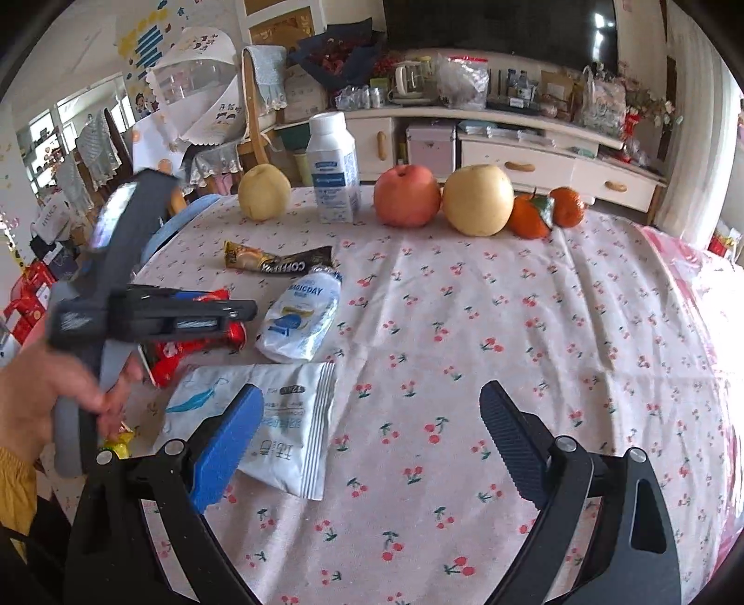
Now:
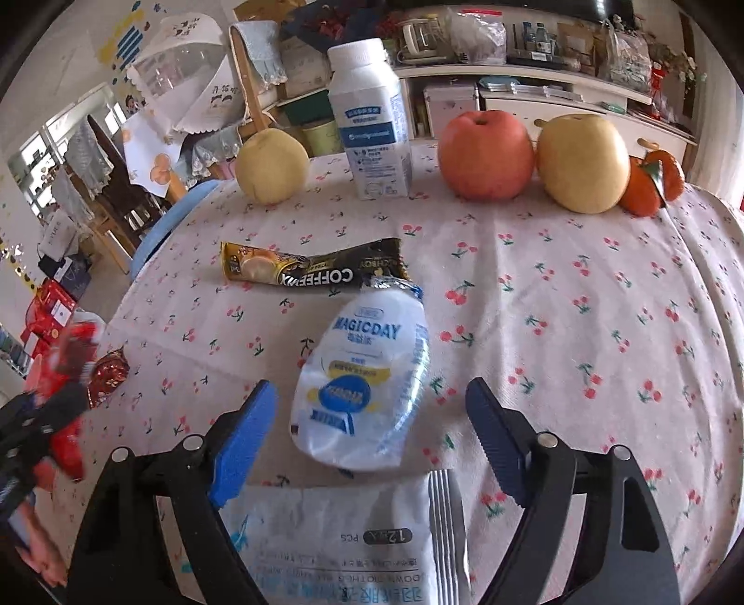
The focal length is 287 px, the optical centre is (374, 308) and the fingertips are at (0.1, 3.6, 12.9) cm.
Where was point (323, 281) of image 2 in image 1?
[287, 270]
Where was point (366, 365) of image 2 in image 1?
[301, 309]
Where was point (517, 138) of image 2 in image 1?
[423, 185]
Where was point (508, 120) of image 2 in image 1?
[419, 172]
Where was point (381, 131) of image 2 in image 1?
[337, 178]
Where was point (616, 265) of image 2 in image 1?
[487, 269]
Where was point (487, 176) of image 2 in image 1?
[399, 211]
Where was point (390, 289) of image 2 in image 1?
[321, 272]
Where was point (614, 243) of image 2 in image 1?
[493, 255]
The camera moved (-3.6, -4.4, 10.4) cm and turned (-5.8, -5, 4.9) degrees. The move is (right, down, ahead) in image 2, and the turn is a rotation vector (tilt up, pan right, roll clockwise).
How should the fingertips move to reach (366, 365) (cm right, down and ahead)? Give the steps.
Same point in image 1: (301, 309)
Lens distortion: small
Corrected for the turn = (301, 309) rotated by (5.8, 5, -4.9) degrees = (326, 285)
Parallax in y = 285 - 365 = -80 px
Pixels from centre = 285 - 308 = -23 px
Depth = (focal length · move down - pixels from centre · move ahead) / parallax = (287 · (-4.4) - (-23) · 10.4) / (-80) = (-1262.8 - (-239.2)) / (-80) = -1023.6 / (-80) = 12.8 cm
Right of the camera = (x - centre x) · depth / focal length = (366 - 374) · 12.8 / 287 = -0.4 cm
Down from the camera = (y - centre y) · depth / focal length = (365 - 308) · 12.8 / 287 = 2.5 cm
Offset = (right, down, depth) - fingertips = (-0.4, 2.5, 12.8) - (0.1, 3.6, 12.9) = (-0.5, -1.1, -0.1) cm
Is that point where the fingertips would close? maybe
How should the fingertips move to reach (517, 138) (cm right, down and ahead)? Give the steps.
Same point in image 1: (423, 185)
Lens distortion: too large to triangulate
Depth by eye ≈ 15.2 cm
Right of the camera ≈ 9.7 cm
Down from the camera ≈ -11.5 cm
Offset = (right, down, depth) - fingertips = (9.7, -11.5, 15.2) - (0.1, 3.6, 12.9) = (9.6, -15.1, 2.3) cm
Is that point where the fingertips would close? no
